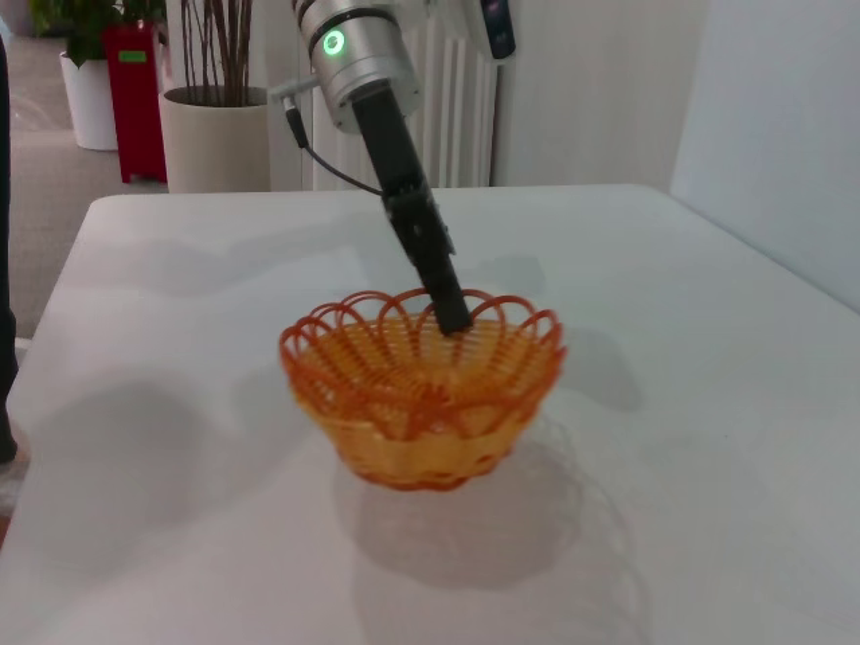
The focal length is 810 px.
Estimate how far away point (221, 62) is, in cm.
281.9
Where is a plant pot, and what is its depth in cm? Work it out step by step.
Position in the image: (88, 83)
Edges: (84, 63), (95, 149)
Apparent size = sqrt((95 - 84)^2 + (149 - 63)^2) = 87 px
Real size ≈ 36.1 cm
Distance = focal length * real size / apparent size = 810 * 36.1 / 87 = 336.1 cm
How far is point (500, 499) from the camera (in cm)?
39.9
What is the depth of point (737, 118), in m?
0.775
